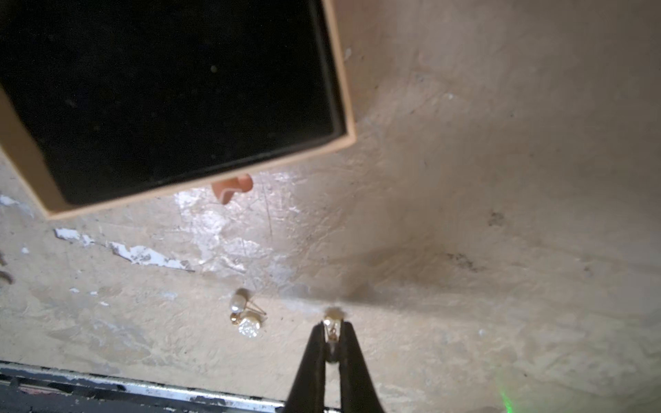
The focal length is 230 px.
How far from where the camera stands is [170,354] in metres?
0.136

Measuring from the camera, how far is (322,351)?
3.09 inches

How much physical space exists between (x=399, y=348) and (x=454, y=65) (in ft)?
0.405

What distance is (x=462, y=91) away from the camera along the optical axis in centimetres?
7.8

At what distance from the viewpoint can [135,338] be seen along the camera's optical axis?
133 mm

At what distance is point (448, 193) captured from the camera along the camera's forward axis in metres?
0.091

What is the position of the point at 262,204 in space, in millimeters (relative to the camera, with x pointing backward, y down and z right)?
(-97, 0, -28)

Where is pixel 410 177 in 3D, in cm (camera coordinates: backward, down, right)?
(-8.9, -1.0, 3.2)

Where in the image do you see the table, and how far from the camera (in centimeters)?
(500, 178), 8.8 centimeters

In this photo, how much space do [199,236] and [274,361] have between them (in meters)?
0.080

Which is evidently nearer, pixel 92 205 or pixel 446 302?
pixel 92 205

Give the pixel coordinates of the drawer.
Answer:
(341,78)

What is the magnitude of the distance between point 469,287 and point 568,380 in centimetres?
8.7

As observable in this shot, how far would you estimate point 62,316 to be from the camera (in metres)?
0.129

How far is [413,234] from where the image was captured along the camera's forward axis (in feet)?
0.323

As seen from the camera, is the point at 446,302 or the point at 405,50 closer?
the point at 405,50

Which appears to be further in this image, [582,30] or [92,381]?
[92,381]

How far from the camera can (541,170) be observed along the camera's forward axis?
86 mm

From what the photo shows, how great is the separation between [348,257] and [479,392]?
0.115 metres
